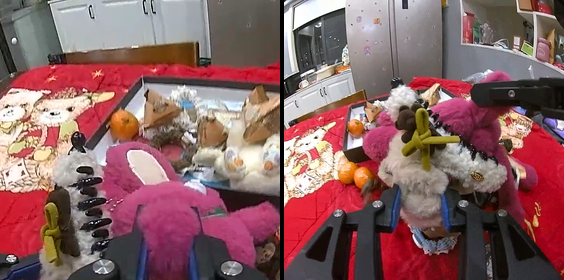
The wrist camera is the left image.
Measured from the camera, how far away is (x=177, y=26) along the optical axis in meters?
1.701

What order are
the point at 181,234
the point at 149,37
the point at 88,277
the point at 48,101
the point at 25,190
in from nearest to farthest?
1. the point at 88,277
2. the point at 181,234
3. the point at 25,190
4. the point at 48,101
5. the point at 149,37

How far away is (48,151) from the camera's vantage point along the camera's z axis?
0.414 metres

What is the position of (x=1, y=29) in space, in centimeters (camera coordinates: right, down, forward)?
(-104.3, -80.4, 176.4)

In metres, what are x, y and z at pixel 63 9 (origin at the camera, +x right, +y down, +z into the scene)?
(-0.621, -1.017, 1.961)

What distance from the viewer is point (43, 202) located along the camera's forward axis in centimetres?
33.4

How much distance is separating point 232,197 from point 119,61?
564 mm

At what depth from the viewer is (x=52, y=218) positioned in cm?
12.4

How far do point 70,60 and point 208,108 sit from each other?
19.95 inches

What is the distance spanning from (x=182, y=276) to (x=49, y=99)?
1.688ft

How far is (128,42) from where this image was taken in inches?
76.25

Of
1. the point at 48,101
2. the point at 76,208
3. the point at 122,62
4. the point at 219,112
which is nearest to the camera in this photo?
the point at 76,208

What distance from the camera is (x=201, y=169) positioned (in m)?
0.319

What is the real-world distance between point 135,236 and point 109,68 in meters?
0.556

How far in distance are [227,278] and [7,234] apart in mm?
308

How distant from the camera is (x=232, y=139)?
0.289m

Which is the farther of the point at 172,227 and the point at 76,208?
the point at 76,208

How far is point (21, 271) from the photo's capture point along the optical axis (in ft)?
0.520

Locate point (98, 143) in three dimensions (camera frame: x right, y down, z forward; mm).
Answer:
(-56, 5, 370)

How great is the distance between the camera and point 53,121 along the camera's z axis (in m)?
0.484

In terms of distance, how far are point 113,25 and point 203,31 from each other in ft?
2.163

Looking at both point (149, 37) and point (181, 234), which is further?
point (149, 37)

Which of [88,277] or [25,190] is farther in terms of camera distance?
[25,190]
